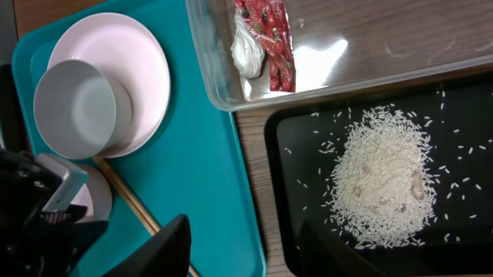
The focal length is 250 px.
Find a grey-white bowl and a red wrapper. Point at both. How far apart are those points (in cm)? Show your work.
Grey-white bowl: pixel (82, 106), depth ≈ 34.6 cm
Red wrapper: pixel (264, 15), depth ≈ 26.5 cm
Difference across the image ≈ 26.1 cm
Depth difference = 34.6 - 26.5 = 8.1 cm
Distance = sqrt(difference across the image^2 + depth difference^2) = sqrt(26.1^2 + 8.1^2) = 27.3 cm
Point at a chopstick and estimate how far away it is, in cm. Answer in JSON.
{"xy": [137, 208], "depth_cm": 34.1}
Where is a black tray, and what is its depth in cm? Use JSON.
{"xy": [441, 258], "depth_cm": 26.5}
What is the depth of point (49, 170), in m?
0.21
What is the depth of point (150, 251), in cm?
6.5
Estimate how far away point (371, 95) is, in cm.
27.2
